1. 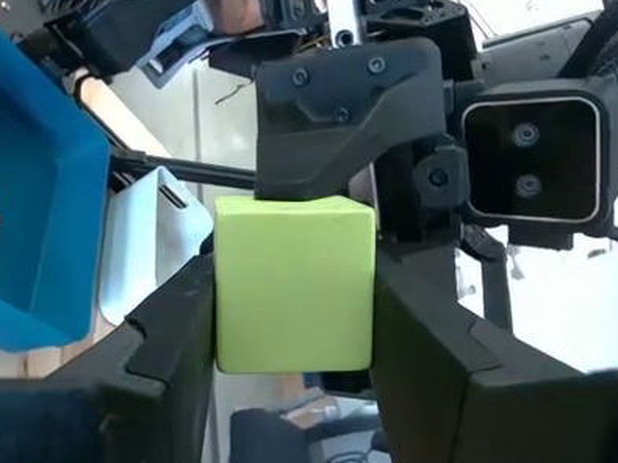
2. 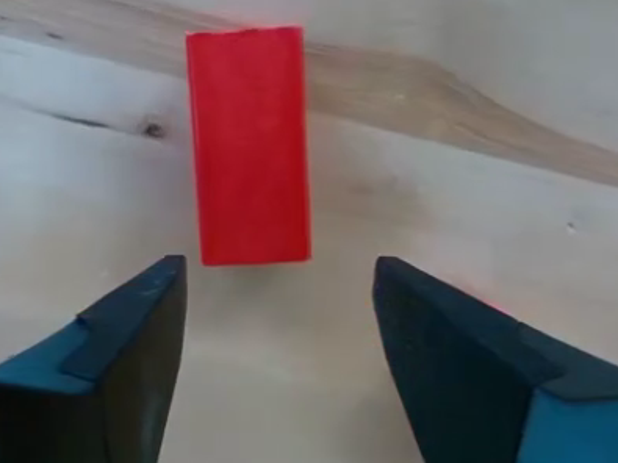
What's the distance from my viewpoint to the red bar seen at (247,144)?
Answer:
Around 12.8 centimeters.
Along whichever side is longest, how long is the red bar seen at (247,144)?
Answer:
Around 5.9 centimeters.
